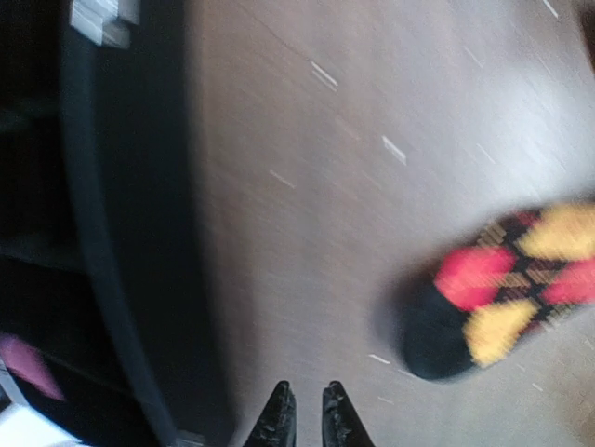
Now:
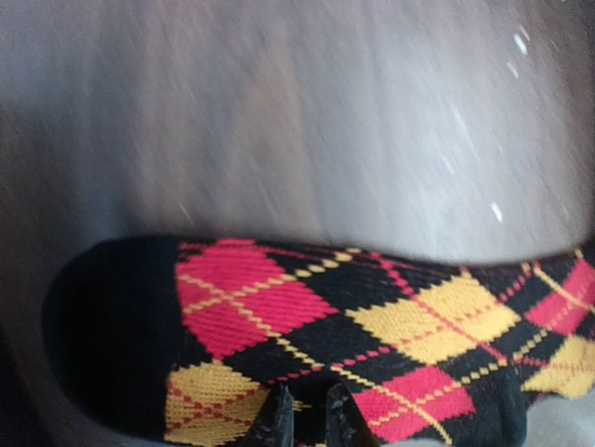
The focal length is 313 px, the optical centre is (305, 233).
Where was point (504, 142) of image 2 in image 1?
out of view
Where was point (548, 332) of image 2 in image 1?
out of view
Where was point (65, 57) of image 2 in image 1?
out of view
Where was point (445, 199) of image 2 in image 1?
out of view
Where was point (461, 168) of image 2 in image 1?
out of view
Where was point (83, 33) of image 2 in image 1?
out of view
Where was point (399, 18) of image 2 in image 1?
out of view
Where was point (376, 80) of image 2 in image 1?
out of view
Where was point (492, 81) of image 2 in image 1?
out of view
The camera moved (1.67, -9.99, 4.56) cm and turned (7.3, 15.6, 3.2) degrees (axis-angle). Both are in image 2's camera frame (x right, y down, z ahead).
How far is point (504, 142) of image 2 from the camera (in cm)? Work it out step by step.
Same point in image 1: out of view, so can't triangulate
Estimated depth ≈ 8.4 cm
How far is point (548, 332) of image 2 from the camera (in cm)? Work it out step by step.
Same point in image 1: out of view, so can't triangulate
Estimated depth ≈ 9.6 cm
